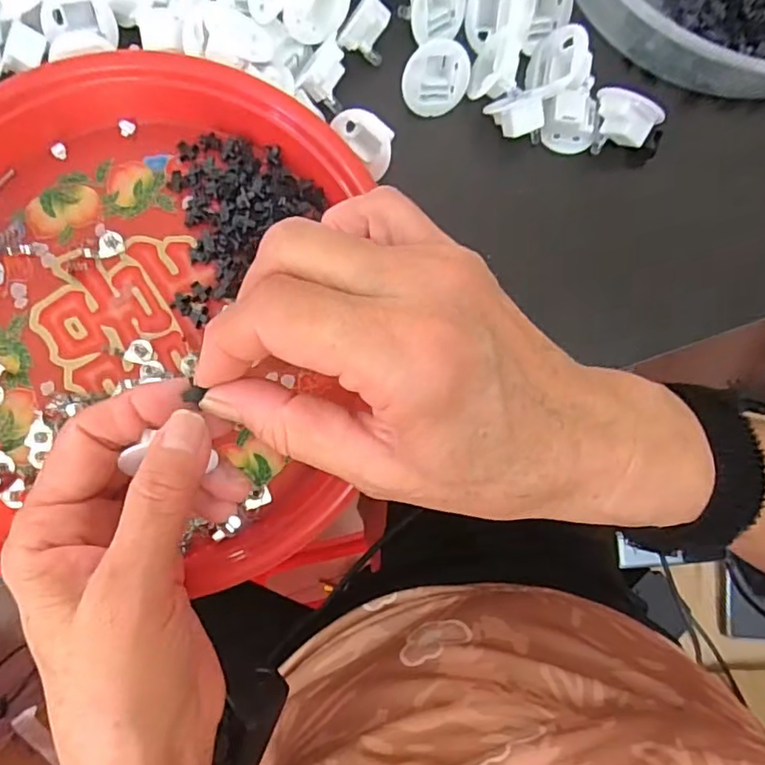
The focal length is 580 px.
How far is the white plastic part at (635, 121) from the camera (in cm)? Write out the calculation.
Edges: (597, 113), (665, 113)
True size ≈ 3.3 cm
Size in pixels = 665 - 597 = 68 px
Depth = focal length · true size / size in pixels = 580 · 3.3 / 68 = 28.1 cm
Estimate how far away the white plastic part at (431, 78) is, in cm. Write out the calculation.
Edges: (435, 38), (435, 117)
True size ≈ 3.9 cm
Size in pixels = 117 - 38 = 79 px
Depth = focal length · true size / size in pixels = 580 · 3.9 / 79 = 28.6 cm
